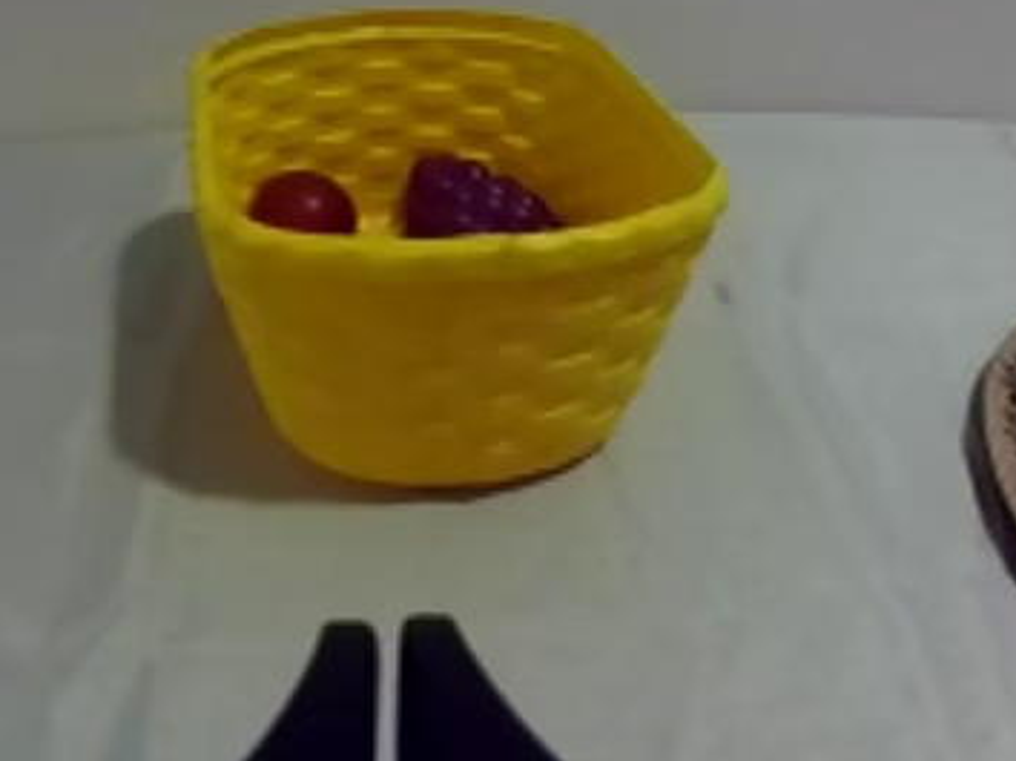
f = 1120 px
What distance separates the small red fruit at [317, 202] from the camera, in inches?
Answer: That's 19.9 in.
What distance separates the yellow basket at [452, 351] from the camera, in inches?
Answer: That's 13.8 in.
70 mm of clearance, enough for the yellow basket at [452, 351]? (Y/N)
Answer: N
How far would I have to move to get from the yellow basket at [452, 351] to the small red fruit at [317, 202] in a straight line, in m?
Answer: Somewhere around 0.178 m.
